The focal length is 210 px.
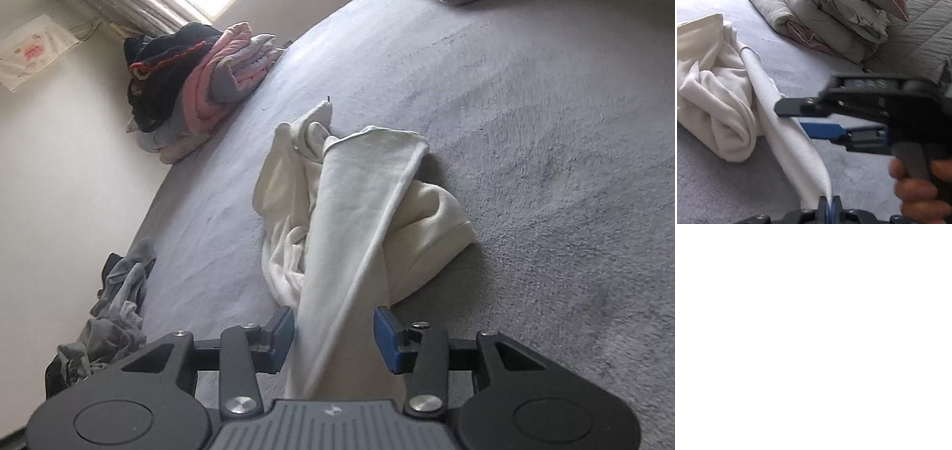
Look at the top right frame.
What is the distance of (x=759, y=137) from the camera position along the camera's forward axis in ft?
0.893

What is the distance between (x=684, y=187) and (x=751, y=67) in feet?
0.528

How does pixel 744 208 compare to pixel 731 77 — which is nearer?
pixel 744 208

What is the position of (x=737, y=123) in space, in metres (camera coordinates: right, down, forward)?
(-0.082, 0.010, 0.212)

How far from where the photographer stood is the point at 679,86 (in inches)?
8.75

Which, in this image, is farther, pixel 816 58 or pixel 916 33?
pixel 916 33

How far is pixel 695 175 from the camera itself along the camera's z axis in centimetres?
18.0

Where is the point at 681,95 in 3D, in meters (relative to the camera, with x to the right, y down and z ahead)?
(-0.164, -0.028, 0.221)

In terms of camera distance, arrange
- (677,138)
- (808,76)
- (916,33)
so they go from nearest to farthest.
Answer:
1. (677,138)
2. (808,76)
3. (916,33)

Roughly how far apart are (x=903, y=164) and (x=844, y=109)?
0.237 feet

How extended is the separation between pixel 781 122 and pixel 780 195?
0.088m

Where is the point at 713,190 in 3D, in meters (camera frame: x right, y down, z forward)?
(-0.102, 0.073, 0.179)

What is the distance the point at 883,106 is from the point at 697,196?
0.594 feet

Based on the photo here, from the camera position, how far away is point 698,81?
22.1cm

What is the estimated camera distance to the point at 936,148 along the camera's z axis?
0.493ft

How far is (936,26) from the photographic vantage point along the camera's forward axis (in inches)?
32.06

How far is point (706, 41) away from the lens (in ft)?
0.953

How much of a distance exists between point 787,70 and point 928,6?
0.871 metres

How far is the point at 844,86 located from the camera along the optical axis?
151 millimetres

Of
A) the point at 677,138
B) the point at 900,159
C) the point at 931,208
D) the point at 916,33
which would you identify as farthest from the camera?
the point at 916,33

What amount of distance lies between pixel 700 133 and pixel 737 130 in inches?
1.89

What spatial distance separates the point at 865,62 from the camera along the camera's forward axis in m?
1.009

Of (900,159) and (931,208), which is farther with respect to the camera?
(900,159)
